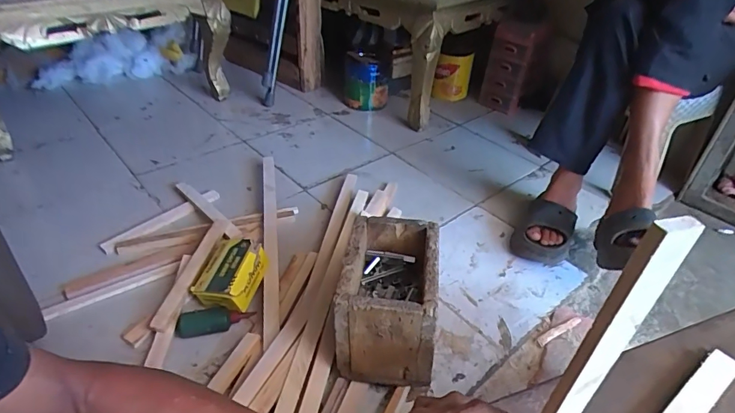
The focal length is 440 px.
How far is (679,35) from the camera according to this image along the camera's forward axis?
72.6cm

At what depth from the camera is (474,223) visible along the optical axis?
1.00 meters

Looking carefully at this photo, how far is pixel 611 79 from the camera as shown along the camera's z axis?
82.7cm

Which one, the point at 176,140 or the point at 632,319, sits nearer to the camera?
the point at 632,319

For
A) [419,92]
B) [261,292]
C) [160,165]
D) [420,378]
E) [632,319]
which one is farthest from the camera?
[419,92]

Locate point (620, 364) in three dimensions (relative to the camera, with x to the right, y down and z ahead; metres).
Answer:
(0.269, 0.168, 0.468)

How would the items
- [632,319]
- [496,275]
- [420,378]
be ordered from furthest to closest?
[496,275] → [420,378] → [632,319]

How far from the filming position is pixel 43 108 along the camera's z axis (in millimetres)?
1282

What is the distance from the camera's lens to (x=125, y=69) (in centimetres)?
139.6

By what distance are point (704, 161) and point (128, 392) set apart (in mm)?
1293

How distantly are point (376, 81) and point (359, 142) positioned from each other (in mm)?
262

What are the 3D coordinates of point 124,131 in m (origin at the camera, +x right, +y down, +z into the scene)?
(-0.663, -0.206, 1.200)

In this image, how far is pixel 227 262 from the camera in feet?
2.49

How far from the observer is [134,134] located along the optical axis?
1.19 meters

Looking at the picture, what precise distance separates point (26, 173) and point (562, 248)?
1.22 metres

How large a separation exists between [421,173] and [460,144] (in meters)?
0.20

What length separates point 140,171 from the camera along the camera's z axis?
1.05m

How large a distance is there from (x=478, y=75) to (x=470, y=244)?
32.20 inches

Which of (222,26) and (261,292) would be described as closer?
(261,292)

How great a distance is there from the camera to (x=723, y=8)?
29.67 inches

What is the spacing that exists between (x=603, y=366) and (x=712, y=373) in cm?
27.8

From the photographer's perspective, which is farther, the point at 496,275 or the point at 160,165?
the point at 160,165

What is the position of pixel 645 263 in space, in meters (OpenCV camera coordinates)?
(0.147, 0.030, 0.233)
